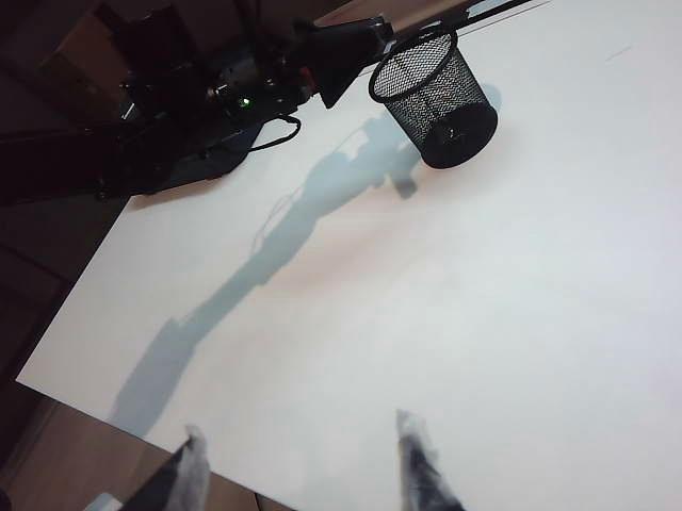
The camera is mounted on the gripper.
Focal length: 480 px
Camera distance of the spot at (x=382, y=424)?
367 mm
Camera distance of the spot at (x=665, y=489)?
244 mm
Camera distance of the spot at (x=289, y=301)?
519 mm
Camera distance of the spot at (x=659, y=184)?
335 mm
